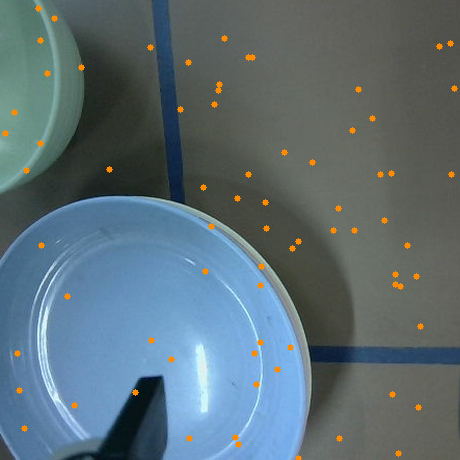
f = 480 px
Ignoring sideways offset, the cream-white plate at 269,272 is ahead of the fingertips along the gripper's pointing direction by 10.7 centimeters.
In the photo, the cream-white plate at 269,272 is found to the left of the gripper.
